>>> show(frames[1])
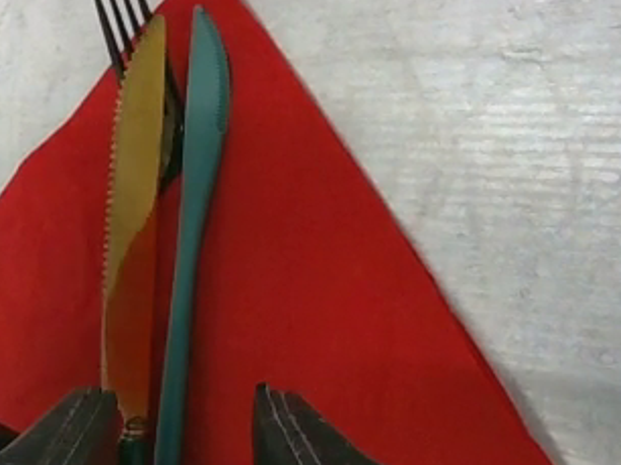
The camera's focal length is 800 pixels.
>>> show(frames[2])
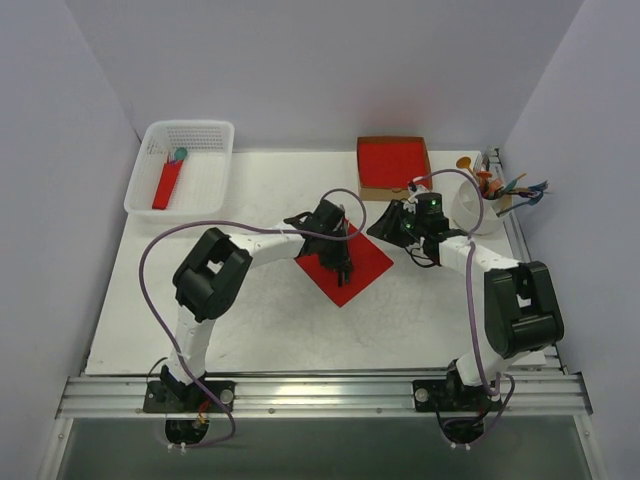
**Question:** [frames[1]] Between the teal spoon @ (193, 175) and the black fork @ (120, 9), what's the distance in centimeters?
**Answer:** 6.5 centimeters

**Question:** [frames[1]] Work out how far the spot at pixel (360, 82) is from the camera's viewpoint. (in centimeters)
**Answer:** 21.9 centimeters

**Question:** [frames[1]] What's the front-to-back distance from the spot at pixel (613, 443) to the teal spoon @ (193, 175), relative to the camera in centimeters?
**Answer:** 5.2 centimeters

